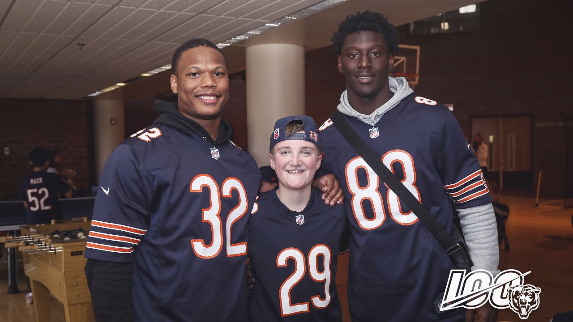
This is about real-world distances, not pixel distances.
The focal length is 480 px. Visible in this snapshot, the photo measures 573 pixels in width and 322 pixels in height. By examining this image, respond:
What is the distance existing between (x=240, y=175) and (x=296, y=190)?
273 mm

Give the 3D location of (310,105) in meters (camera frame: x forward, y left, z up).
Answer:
(14.67, -0.74, 1.70)

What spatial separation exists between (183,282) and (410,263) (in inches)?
31.6

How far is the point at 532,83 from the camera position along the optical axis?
533 inches

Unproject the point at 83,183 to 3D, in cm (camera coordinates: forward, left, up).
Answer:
(1270, 534, -58)

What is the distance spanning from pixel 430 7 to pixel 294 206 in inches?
156

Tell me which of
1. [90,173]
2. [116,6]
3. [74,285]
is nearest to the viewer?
[74,285]

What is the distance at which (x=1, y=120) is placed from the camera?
11617 mm

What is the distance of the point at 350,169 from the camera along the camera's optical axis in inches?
73.0

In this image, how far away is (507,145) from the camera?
553 inches

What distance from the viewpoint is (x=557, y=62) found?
1322 centimetres

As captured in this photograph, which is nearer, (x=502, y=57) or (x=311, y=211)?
(x=311, y=211)

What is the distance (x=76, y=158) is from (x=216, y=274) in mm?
12131

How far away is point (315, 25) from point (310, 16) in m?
0.46

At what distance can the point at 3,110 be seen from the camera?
11617 mm

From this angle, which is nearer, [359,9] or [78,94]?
[359,9]

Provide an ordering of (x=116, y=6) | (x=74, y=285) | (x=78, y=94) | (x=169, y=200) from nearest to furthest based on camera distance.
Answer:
1. (x=169, y=200)
2. (x=74, y=285)
3. (x=116, y=6)
4. (x=78, y=94)

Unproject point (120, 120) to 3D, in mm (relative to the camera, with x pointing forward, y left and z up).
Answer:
(12703, 4387, 1057)

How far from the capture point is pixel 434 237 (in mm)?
1747

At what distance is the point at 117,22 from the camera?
494 cm

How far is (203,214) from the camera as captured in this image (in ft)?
5.44

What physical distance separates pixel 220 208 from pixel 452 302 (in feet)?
2.88
